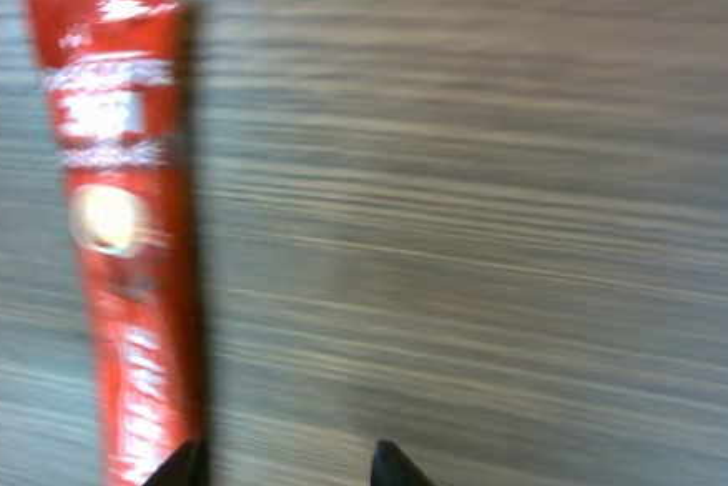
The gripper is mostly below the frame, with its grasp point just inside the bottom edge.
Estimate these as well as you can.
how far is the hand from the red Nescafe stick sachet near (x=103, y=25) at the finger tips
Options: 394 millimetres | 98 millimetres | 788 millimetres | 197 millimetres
98 millimetres
